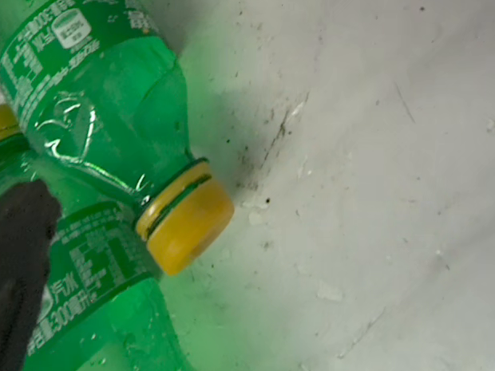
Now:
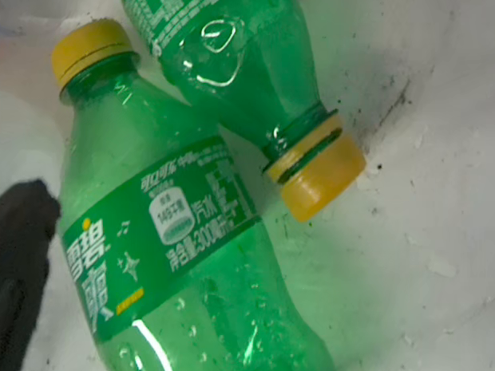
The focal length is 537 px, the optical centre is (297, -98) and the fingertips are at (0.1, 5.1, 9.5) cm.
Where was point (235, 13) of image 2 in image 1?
[80, 88]
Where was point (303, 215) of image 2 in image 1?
[173, 266]
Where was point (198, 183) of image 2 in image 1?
[63, 261]
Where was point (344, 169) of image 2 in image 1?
[204, 217]
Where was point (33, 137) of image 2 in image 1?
out of view
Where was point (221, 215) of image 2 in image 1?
[83, 290]
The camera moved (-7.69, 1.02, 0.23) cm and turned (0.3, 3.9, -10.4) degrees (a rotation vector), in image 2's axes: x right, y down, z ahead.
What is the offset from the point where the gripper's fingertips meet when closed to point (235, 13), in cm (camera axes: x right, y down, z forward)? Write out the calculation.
Same point in image 1: (80, 88)
Lens distortion: small
Corrected for the turn = (80, 88) rotated by (-0.3, -3.9, 10.4) degrees = (4, 50)
Shift in x = 4 − 235 = -231 px
Pixels from centre = 4 − 297 = -293 px
Depth = (focal length × move right − pixels from centre × move ahead) / shift = (537 × (-7.69) − (-293) × 0.23) / (-231) = (-4129.53 − (-67.39)) / (-231) = -4062.14 / (-231) = 17.6 cm
Right of the camera ≈ -2.0 cm
Down from the camera ≈ 3.4 cm
From the fingertips = (right, down, depth) − fingertips = (-2.0, 3.4, 17.6) − (0.1, 5.1, 9.5) = (-2.1, -1.7, 8.1) cm
Between the fingers? no
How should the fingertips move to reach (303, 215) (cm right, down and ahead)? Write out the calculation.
Same point in image 1: (173, 266)
Lens distortion: small
Corrected for the turn = (173, 266) rotated by (-0.3, -3.9, 10.4) degrees = (67, 246)
Shift in x = 67 − 303 = -236 px
Pixels from centre = 67 − 297 = -230 px
Depth = (focal length × move right − pixels from centre × move ahead) / shift = (537 × (-7.69) − (-230) × 0.23) / (-236) = (-4129.53 − (-52.9)) / (-236) = -4076.63 / (-236) = 17.3 cm
Right of the camera ≈ 0.2 cm
Down from the camera ≈ 9.4 cm
From the fingertips = (right, down, depth) − fingertips = (0.2, 9.4, 17.3) − (0.1, 5.1, 9.5) = (0.1, 4.3, 7.8) cm
Between the fingers? no
